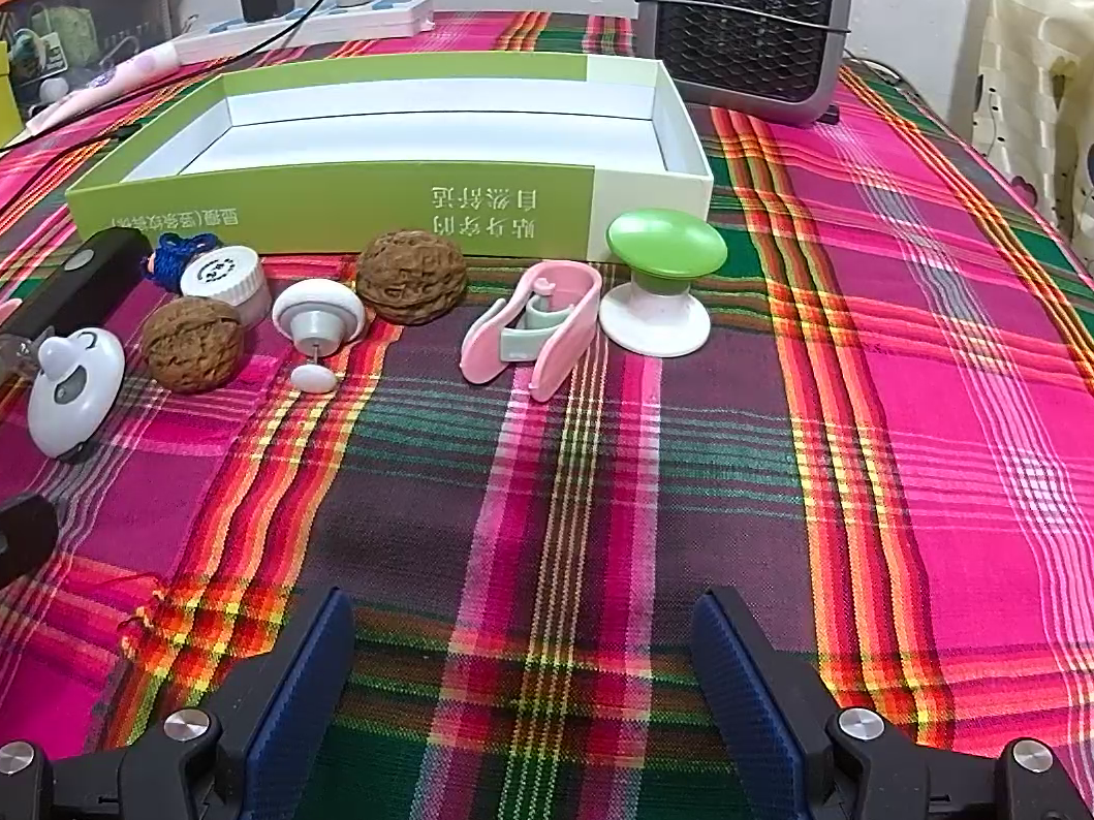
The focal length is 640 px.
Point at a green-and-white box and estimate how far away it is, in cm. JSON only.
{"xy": [272, 184], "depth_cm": 19.0}
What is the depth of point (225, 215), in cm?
19.9
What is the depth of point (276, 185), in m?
0.190
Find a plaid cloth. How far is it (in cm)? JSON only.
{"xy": [948, 482], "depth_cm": 14.4}
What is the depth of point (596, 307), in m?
0.168
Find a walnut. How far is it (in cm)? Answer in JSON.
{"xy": [409, 273], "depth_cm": 16.8}
